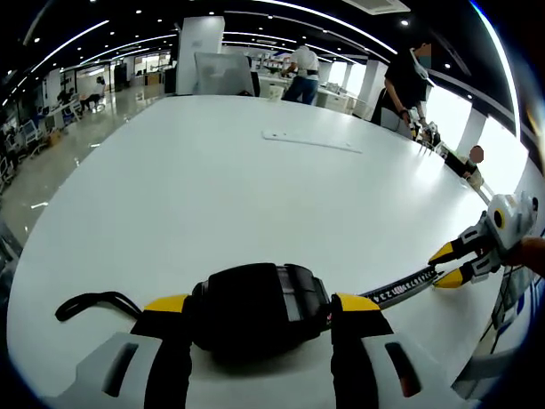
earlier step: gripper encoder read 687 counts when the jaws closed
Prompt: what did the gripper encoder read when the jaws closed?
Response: 687 counts

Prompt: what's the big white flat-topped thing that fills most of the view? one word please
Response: table

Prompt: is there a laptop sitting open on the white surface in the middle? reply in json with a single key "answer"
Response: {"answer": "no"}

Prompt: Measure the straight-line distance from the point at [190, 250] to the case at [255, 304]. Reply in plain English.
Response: The actual distance between the point at [190, 250] and the case at [255, 304] is close to 5.6 in.

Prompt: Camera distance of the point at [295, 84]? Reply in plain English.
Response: Along the camera's viewing axis, the point at [295, 84] is 87.8 in out.

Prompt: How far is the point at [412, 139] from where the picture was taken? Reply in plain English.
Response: From the lens, the point at [412, 139] is about 46.4 in away.

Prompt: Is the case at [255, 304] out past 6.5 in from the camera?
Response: no

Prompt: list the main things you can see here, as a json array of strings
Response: ["white table", "black pouch-like object with a strap", "gripper fingers with yellow tips", "office chairs", "people", "ceiling lights", "windows"]

